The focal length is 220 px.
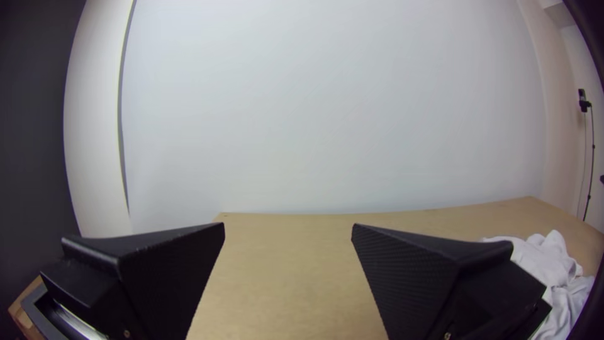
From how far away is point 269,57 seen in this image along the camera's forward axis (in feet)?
1.725

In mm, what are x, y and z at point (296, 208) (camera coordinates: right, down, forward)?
(21, 96, 584)

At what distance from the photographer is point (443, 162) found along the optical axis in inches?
20.83

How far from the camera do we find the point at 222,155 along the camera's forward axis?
57.8cm

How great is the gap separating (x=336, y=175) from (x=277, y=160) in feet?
0.523

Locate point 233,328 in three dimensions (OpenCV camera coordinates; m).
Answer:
(-0.065, 0.184, 0.202)

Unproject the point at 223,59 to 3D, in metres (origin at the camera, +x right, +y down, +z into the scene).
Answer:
(-0.184, -0.320, 0.536)

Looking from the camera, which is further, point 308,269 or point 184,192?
point 184,192

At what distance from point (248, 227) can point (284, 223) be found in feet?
0.290

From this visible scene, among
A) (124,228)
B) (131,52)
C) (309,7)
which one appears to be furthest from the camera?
(124,228)

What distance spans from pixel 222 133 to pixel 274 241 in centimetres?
32.1

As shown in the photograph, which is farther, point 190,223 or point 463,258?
point 190,223

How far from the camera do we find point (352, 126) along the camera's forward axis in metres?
0.538

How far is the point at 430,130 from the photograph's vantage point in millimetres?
519

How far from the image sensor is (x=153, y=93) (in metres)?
0.568

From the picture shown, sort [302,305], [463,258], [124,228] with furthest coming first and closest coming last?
[124,228] → [302,305] → [463,258]

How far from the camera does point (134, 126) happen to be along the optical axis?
59.2 cm

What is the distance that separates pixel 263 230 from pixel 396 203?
0.375 m

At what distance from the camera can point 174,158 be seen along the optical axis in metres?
0.593

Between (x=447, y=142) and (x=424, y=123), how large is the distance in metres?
0.101

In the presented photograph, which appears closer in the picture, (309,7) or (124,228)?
(309,7)

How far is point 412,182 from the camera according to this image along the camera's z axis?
1.796 feet

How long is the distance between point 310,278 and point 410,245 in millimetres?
282
